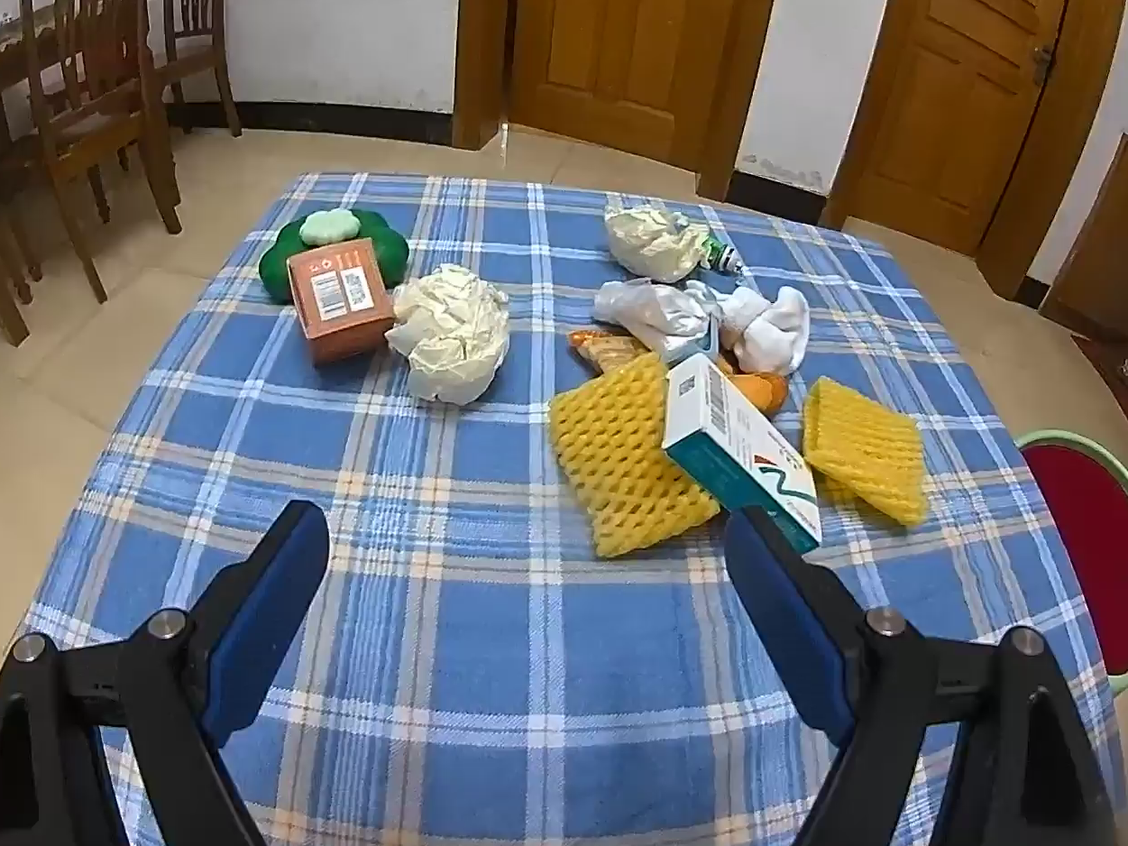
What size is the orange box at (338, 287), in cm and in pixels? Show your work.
True span ≈ 5.5 cm
Opposite edges: (328, 246), (356, 355)
Span in pixels = sqrt((356 - 328)^2 + (355 - 246)^2) = 113 px
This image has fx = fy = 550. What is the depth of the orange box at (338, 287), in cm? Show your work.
Distance = focal length * true span / span in pixels = 550 * 5.5 / 113 = 26.8 cm
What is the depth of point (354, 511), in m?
0.222
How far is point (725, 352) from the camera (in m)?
0.304
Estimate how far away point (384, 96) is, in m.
1.831
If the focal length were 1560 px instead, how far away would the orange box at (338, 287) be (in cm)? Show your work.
Distance = focal length * true span / span in pixels = 1560 * 5.5 / 113 = 75.9 cm
